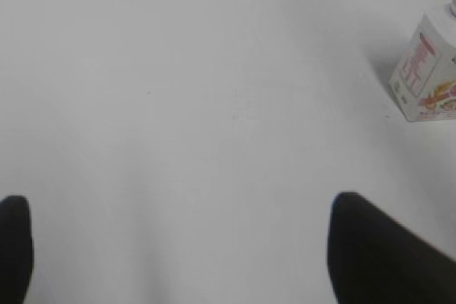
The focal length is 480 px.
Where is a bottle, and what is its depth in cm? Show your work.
Position in the image: (435, 82)
Endpoints: (435, 9), (435, 119)
Size in the image = 119 - 9 = 110 px
Actual size: about 9.8 cm
Depth = focal length * actual size / size in the image = 480 * 9.8 / 110 = 42.8 cm
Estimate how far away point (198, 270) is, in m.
0.35
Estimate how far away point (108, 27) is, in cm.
54.6
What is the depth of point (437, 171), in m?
0.39
